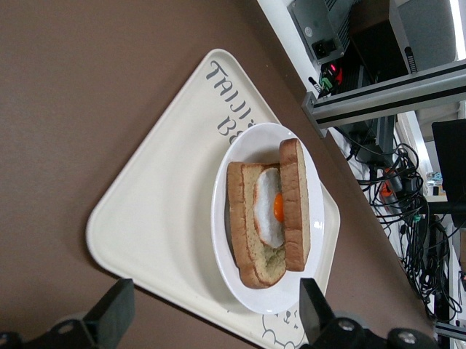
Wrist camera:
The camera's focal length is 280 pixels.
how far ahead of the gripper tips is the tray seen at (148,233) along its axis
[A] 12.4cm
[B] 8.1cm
[B]
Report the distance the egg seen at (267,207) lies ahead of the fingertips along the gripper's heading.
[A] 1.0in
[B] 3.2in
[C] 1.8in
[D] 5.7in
[D]
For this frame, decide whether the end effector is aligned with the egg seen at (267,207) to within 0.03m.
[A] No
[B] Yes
[A]
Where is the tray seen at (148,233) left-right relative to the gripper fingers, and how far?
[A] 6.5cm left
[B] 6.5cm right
[A]
